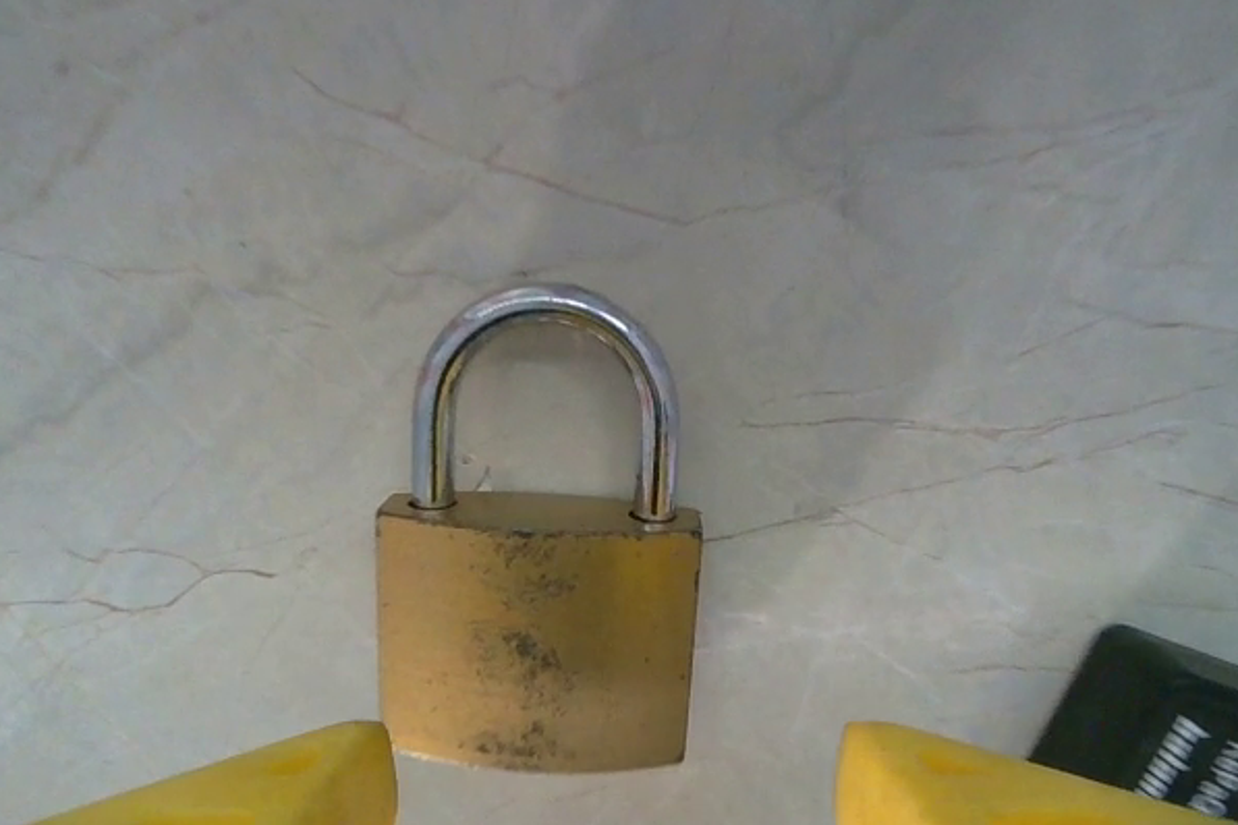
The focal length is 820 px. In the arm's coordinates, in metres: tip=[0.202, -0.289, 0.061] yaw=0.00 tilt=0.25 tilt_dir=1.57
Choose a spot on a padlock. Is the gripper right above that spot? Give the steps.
Padlock: at (540, 612)
Going straight down, the gripper lands at: (613, 670)
Offset right in the image ≈ -0.010 m
Offset up in the image ≈ 0.009 m
Image right, in the arm's axes = (cos(yaw), sin(yaw)) = (cos(0.00), sin(0.00)) = (1.000, 0.000)
Image up, in the arm's axes = (-sin(yaw), cos(yaw)) = (0.000, 1.000)
Move = offset right × image right + offset up × image up = -0.010 × (1.000, 0.000) + 0.009 × (0.000, 1.000) = (-0.010, 0.009) m
New position = tip + move = (0.202, -0.289) + (-0.010, 0.009) = (0.192, -0.280) m
Length of the move = √((-0.010)² + 0.009²) = 0.013 m
Lined up (within 0.02 m)? 0.013 < 0.02, so yes
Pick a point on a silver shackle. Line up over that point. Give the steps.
Silver shackle: at (552, 301)
Going straight down, the gripper lands at: (613, 670)
Offset right in the image ≈ -0.009 m
Offset up in the image ≈ 0.052 m
Image right, in the arm's axes = (cos(yaw), sin(yaw)) = (cos(0.00), sin(0.00)) = (1.000, 0.000)
Image up, in the arm's axes = (-sin(yaw), cos(yaw)) = (0.000, 1.000)
Move = offset right × image right + offset up × image up = -0.009 × (1.000, 0.000) + 0.052 × (0.000, 1.000) = (-0.009, 0.052) m
New position = tip + move = (0.202, -0.289) + (-0.009, 0.052) = (0.193, -0.237) m
Length of the move = √((-0.009)² + 0.052²) = 0.053 m
Lined up to begin with (within 0.02 m)? 0.053 ≥ 0.02, so no
